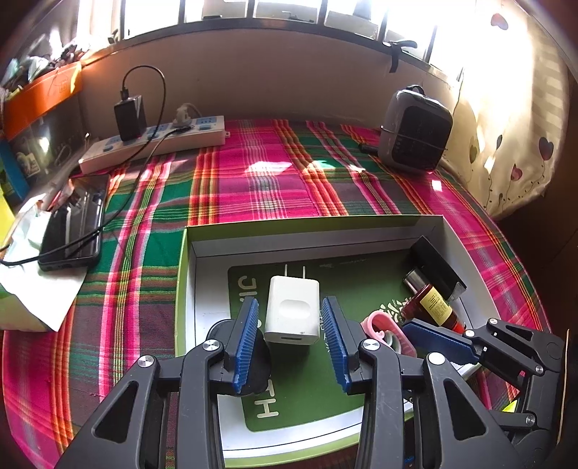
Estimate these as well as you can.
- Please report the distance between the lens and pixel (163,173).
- 23.8 cm.
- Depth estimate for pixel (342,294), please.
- 16.2 cm.
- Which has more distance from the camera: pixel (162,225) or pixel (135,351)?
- Pixel (162,225).
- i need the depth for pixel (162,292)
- 14.3 cm.
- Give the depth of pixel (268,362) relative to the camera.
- 12.0 cm.
